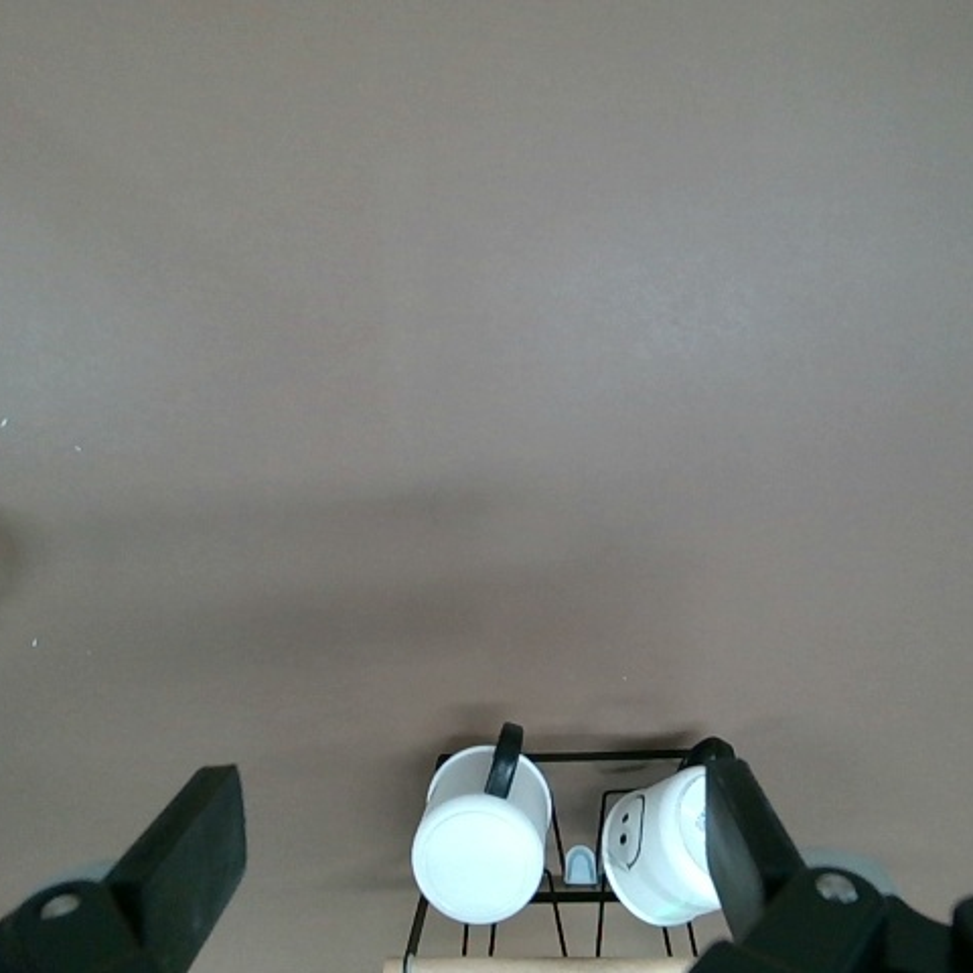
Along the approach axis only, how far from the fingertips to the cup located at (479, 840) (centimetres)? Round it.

~33 centimetres

